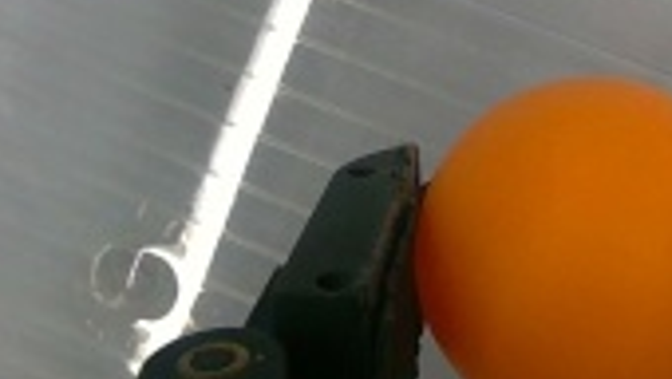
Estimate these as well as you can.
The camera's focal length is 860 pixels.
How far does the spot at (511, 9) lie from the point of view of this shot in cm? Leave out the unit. 16.5
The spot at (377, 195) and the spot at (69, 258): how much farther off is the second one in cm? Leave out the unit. 10.8
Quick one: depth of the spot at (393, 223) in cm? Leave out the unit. 8.4
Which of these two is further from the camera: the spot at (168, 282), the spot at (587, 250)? spot at (168, 282)
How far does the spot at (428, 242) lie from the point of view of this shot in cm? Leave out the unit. 8.7
